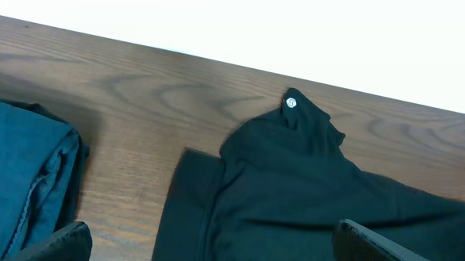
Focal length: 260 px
**Question:** distance gripper fingertips→the fabric located at (259, 201)? Roughly is fine.
**Answer:** approximately 346 mm

